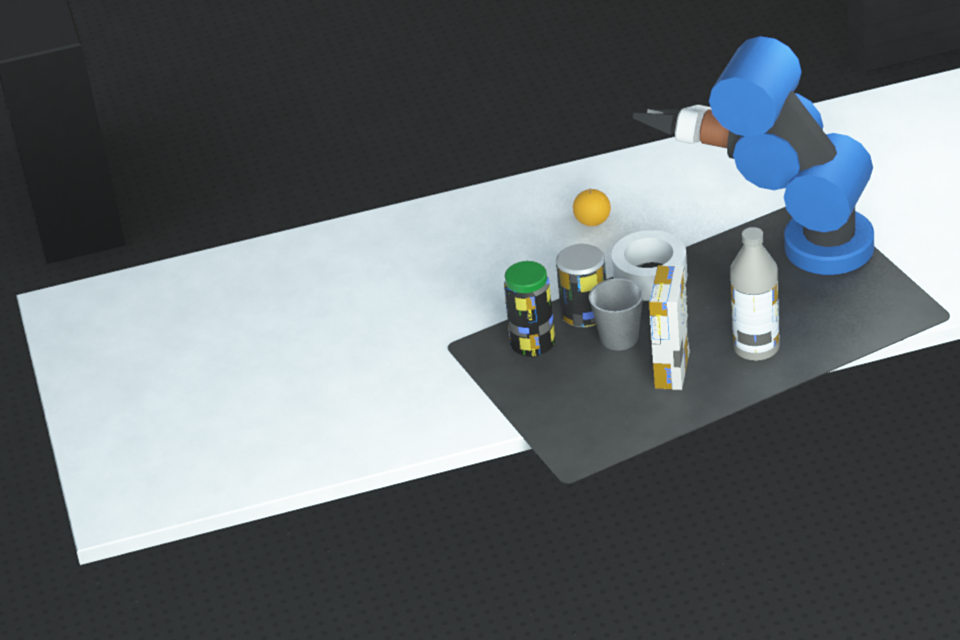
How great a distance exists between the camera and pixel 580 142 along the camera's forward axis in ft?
18.43

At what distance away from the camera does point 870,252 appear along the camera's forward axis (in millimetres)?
4141

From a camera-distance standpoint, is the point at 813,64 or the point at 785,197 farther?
the point at 813,64

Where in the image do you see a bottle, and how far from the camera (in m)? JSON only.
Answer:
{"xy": [754, 299], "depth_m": 3.917}

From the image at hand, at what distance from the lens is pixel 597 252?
13.280 feet

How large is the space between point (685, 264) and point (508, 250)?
0.30 m

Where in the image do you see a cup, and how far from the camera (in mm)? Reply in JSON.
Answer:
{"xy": [617, 312], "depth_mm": 3975}

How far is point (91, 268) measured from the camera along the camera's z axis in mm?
5435

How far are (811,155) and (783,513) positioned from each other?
0.88 m

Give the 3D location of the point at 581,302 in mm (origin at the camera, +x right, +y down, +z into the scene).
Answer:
(153, -26, 4051)

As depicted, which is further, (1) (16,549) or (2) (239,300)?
(1) (16,549)

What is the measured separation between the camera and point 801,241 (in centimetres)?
414.5

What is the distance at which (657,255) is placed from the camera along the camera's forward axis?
4.18m

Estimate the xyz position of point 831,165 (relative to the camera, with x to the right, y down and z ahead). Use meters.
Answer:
(0.529, -0.232, 4.047)

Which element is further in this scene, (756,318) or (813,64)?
(813,64)

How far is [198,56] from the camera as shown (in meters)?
6.01

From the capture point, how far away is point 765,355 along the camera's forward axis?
3987 mm

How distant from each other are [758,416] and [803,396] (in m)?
0.10

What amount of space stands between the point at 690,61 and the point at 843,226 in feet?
5.77
